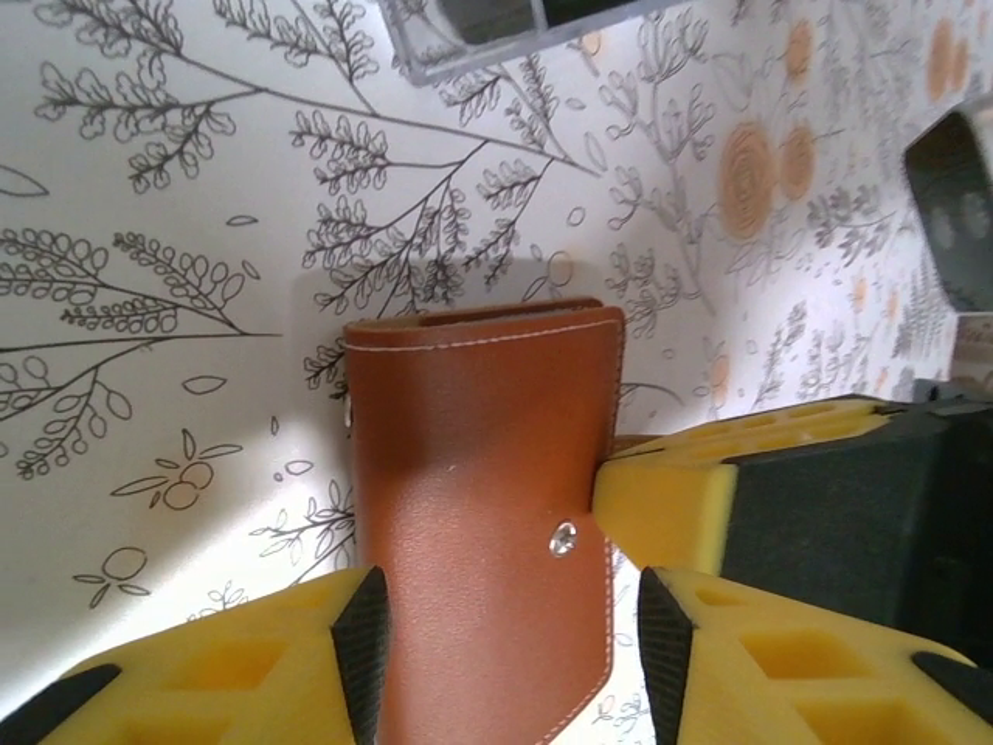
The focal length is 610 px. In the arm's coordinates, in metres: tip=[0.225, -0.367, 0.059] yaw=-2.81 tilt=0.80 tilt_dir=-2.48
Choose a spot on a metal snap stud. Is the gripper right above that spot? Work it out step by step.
Metal snap stud: at (563, 539)
Spot straight below the gripper: (408, 535)
Error right in the image ≈ 0.040 m
Error up in the image ≈ -0.015 m
Image right, in the arm's axes = (cos(yaw), sin(yaw)) = (cos(-2.81), sin(-2.81)) = (-0.946, -0.326)
Image up, in the arm's axes = (-sin(yaw), cos(yaw)) = (0.326, -0.946)
Move = error right * image right + error up * image up = 0.040 * (-0.946, -0.326) + (-0.015) * (0.326, -0.946) = (-0.043, 0.001) m
Target = tip + move = (0.225, -0.367) + (-0.043, 0.001) = (0.182, -0.366) m
Length of the move = sqrt((-0.043)^2 + 0.001^2) = 0.043 m
Lined up (within 0.02 m)? 0.043 >= 0.02, so no
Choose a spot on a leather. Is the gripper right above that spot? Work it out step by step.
Leather: at (484, 410)
Spot straight below the gripper: (408, 535)
Error right in the image ≈ 0.017 m
Error up in the image ≈ 0.022 m
Image right, in the arm's axes = (cos(yaw), sin(yaw)) = (cos(-2.81), sin(-2.81)) = (-0.946, -0.326)
Image up, in the arm's axes = (-sin(yaw), cos(yaw)) = (0.326, -0.946)
Move = error right * image right + error up * image up = 0.017 * (-0.946, -0.326) + 0.022 * (0.326, -0.946) = (-0.009, -0.026) m
Target = tip + move = (0.225, -0.367) + (-0.009, -0.026) = (0.216, -0.393) m
Length of the move = sqrt((-0.009)^2 + (-0.026)^2) = 0.028 m
Lined up (within 0.02 m)? 0.028 >= 0.02, so no
